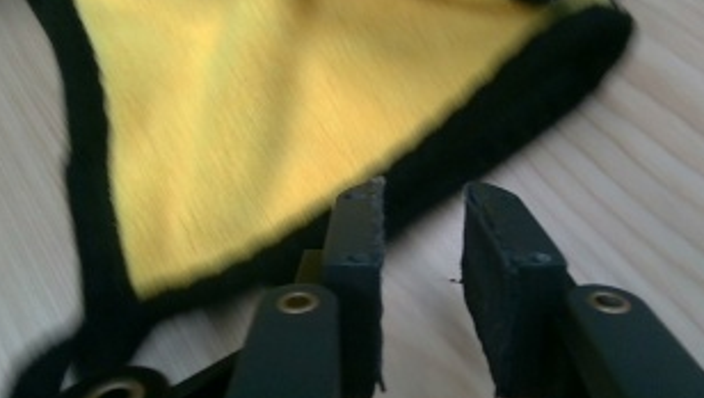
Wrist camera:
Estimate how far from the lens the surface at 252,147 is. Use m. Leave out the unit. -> 0.153
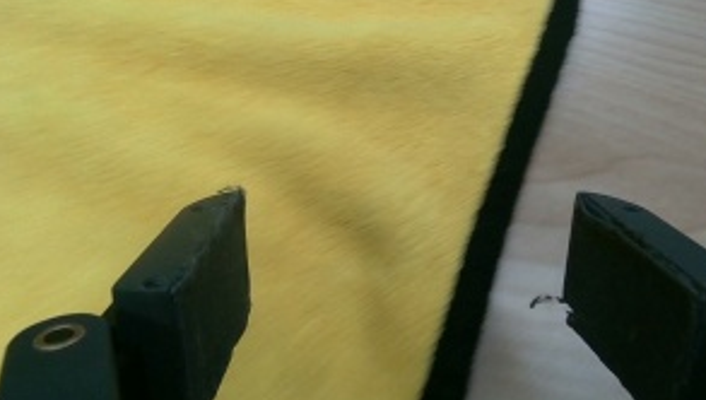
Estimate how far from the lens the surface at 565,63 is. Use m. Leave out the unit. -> 0.167
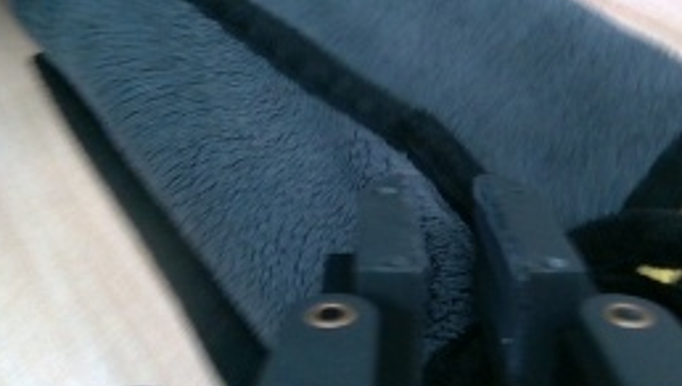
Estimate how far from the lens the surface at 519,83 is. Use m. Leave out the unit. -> 0.129
